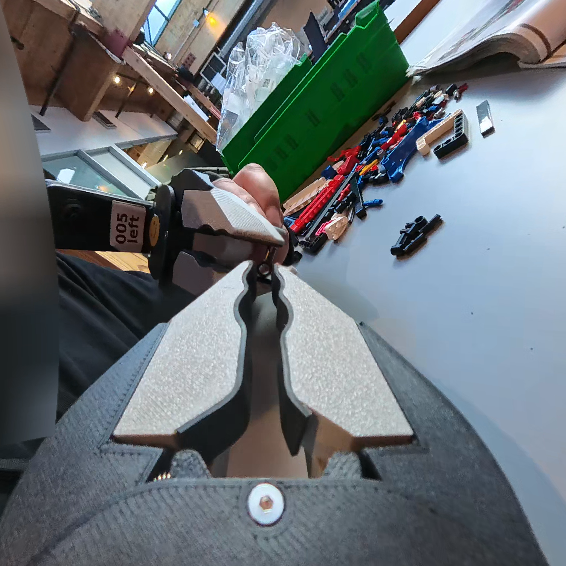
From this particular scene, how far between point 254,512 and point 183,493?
0.012 metres

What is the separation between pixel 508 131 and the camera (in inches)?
8.80

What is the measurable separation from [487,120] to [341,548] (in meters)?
0.290

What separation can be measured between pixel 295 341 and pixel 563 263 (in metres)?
0.128

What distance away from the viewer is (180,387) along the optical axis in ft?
0.235

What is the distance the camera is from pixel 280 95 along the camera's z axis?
70.0 centimetres

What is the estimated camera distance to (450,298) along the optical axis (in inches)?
6.58

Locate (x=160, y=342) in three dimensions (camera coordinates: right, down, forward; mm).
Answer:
(-36, 18, 85)

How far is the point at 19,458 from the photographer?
20.7 centimetres

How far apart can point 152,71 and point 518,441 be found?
578.3cm

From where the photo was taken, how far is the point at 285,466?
174 mm

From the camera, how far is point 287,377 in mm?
77

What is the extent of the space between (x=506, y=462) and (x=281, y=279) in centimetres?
10.1

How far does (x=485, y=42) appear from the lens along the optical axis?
26.9 centimetres

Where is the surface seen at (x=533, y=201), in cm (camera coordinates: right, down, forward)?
(12.9, -4.1, 17.0)

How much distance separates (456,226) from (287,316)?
0.153m

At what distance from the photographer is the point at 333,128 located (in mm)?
492

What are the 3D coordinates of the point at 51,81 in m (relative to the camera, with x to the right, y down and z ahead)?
(-3.249, -2.784, 4.148)
